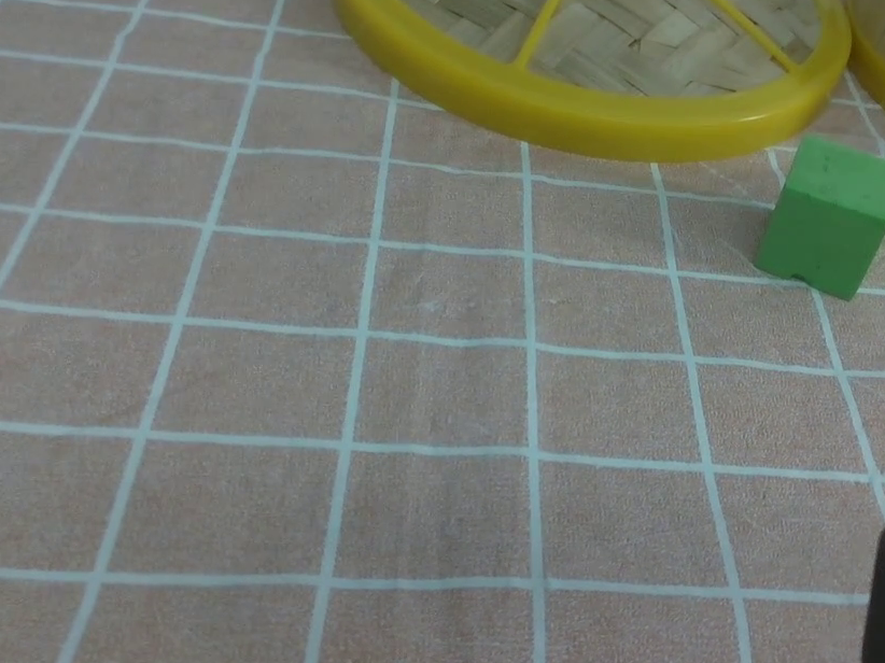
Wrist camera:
For my lab report, what is the width of the green cube located at (827, 216) (cm)? Return JSON.
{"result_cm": 3.5}
